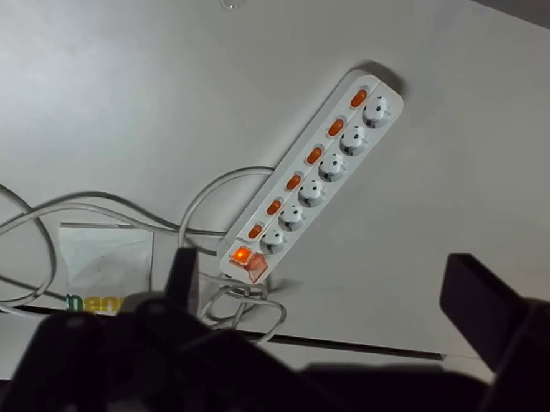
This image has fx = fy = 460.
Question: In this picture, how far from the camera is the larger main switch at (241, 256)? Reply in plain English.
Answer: The larger main switch at (241, 256) sits about 625 mm away.

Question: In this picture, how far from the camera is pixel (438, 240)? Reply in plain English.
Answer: Pixel (438, 240) sits about 753 mm away.

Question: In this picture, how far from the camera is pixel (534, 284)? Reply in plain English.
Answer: Pixel (534, 284) sits about 862 mm away.

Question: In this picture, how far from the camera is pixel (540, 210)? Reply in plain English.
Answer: Pixel (540, 210) sits about 764 mm away.

